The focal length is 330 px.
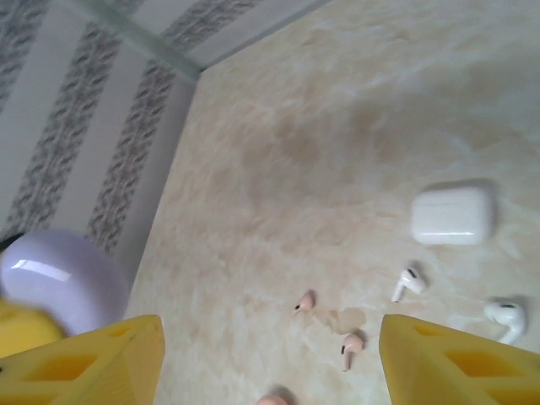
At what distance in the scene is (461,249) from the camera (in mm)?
255

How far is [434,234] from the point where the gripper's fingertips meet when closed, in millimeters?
208

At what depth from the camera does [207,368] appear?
0.430m

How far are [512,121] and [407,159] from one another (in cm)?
8.6

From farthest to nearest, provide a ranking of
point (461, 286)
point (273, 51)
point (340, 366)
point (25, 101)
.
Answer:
point (25, 101) → point (273, 51) → point (340, 366) → point (461, 286)

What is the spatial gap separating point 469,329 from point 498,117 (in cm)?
16.8

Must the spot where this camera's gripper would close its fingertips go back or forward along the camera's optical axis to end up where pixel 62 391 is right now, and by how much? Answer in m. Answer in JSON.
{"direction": "back", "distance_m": 0.036}

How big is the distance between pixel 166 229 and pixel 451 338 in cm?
62.4

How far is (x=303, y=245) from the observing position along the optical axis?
377 millimetres

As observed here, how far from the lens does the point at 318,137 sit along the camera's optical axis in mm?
413

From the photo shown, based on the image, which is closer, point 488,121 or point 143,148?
point 488,121

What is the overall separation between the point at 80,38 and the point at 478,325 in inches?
31.88

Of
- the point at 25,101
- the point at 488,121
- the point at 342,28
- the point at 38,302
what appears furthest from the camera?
the point at 25,101

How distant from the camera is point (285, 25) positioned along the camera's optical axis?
0.567m

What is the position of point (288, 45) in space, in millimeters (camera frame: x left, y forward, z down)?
(-30, 530, -258)

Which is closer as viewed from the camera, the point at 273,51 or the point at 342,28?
the point at 342,28

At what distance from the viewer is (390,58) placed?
0.367 m

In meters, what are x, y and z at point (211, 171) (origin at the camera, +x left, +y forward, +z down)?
(0.104, 0.588, -0.061)

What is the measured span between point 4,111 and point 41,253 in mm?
648

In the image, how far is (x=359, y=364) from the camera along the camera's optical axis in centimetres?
28.6

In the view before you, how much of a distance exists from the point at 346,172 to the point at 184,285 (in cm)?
32.6

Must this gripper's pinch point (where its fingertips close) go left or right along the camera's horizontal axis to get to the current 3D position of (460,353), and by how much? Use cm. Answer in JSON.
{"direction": "right", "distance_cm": 4.0}

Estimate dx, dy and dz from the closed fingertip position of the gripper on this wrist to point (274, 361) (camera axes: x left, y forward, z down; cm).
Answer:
(-0.4, 26.0, 13.1)

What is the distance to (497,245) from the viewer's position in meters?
0.239

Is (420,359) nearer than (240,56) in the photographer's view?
Yes

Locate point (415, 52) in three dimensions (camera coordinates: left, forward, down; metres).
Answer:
(-0.152, 0.345, -0.161)

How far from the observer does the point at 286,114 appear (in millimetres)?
478
